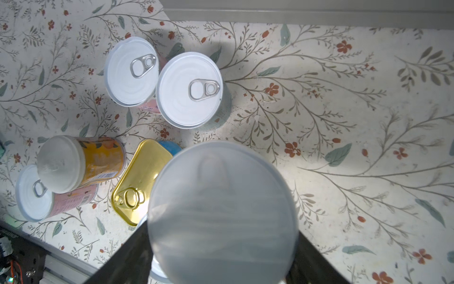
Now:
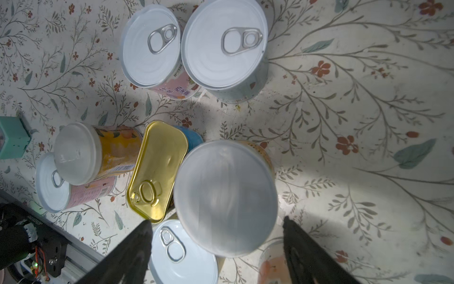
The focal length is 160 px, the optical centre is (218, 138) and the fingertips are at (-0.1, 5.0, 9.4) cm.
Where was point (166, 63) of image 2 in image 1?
[146, 87]
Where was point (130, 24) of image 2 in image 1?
[112, 51]
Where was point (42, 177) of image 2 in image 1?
[22, 188]
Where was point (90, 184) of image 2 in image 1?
[72, 193]
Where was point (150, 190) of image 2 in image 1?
[134, 197]
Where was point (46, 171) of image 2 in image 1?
[27, 182]
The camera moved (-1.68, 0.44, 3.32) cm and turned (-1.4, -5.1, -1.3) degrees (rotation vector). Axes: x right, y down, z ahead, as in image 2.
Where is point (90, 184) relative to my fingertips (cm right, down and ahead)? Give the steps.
In image 1: (72, 193)
Lens distortion: small
Corrected for the turn = (72, 193) rotated by (1.4, 5.1, 1.3) degrees = (96, 182)
Parallax in x = 96 - 90 = 6 px, too small to triangulate
Depth ~ 21.8 cm
Right of the camera ~ -17.5 cm
Down from the camera ~ 5.9 cm
From the fingertips = (right, down, depth) - fingertips = (-17.5, 5.9, 21.8) - (-0.1, 5.0, 9.4) = (-17.4, 0.9, 12.4) cm
Would closing now pinch that exact spot? no
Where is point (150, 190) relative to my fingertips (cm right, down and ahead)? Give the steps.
In image 1: (134, 197)
Lens distortion: small
Corrected for the turn = (134, 197) rotated by (1.4, 5.1, 1.3) degrees = (151, 189)
Parallax in x = 151 - 150 = 1 px, too small to triangulate
Depth ~ 17.3 cm
Right of the camera ~ -7.4 cm
Down from the camera ~ 5.3 cm
From the fingertips = (right, down, depth) - fingertips = (-7.4, 5.3, 17.3) - (-0.1, 5.0, 9.4) = (-7.3, 0.3, 7.9) cm
Would closing now pinch that exact spot? no
